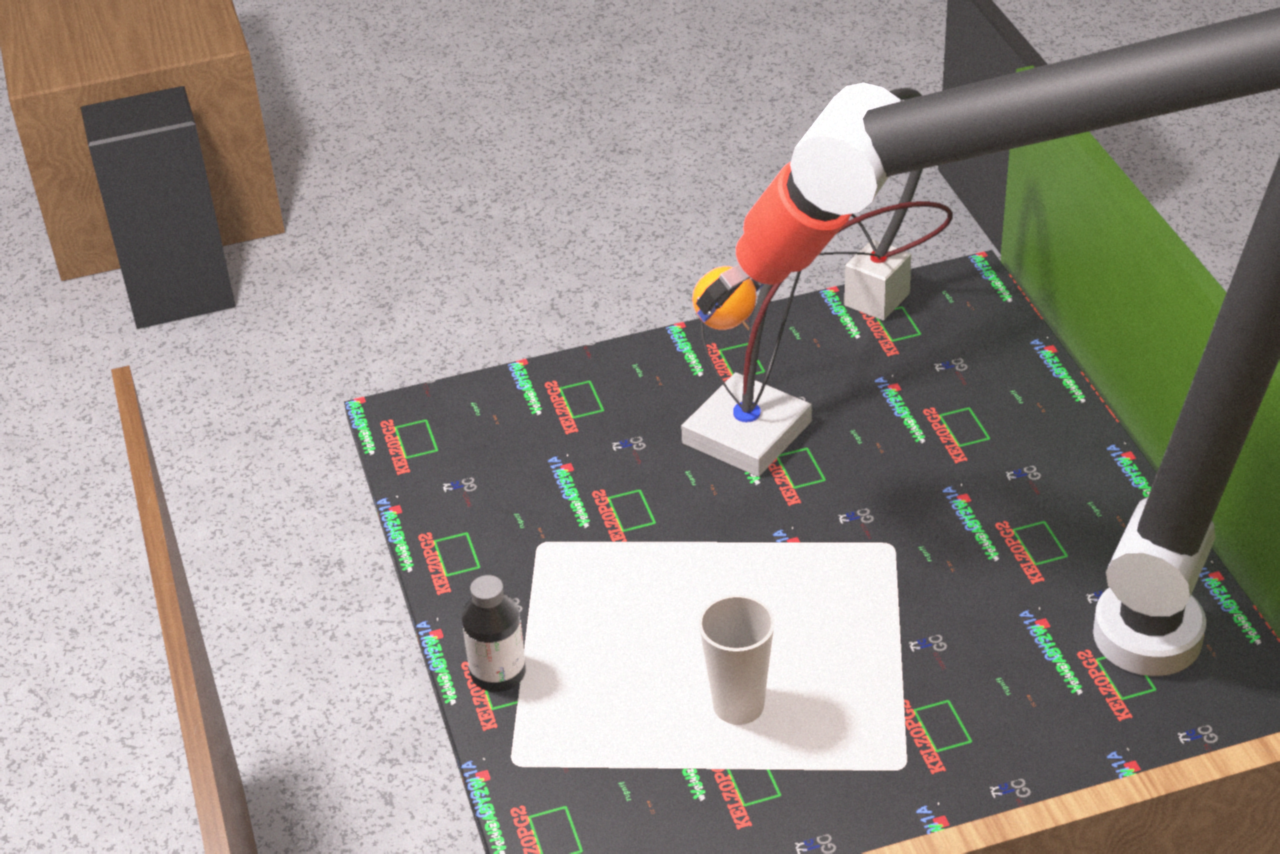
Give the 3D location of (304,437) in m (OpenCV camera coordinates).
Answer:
(-0.512, 0.016, 3.237)

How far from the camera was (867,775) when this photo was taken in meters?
1.944

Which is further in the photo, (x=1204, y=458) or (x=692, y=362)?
(x=692, y=362)

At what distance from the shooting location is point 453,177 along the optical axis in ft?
12.246

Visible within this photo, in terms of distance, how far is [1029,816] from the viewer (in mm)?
1307

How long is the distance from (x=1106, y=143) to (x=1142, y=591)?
6.263 feet

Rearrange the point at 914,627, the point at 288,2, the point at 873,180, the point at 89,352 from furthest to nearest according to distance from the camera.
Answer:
the point at 288,2 → the point at 89,352 → the point at 914,627 → the point at 873,180

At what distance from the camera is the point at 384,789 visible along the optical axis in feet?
8.931

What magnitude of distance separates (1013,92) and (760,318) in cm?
58.0

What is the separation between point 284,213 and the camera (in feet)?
12.059

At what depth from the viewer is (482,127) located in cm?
384.6

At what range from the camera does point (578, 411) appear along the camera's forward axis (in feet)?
7.675

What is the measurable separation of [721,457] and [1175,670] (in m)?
0.529

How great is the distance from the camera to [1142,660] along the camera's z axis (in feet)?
6.565

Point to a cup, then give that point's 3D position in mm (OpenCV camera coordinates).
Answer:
(737,655), at (88, 206, 1916)

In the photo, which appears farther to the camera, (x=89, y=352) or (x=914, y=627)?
(x=89, y=352)

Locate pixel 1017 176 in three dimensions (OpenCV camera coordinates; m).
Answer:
(0.435, -0.288, 2.444)

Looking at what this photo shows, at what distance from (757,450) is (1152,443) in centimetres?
42.3
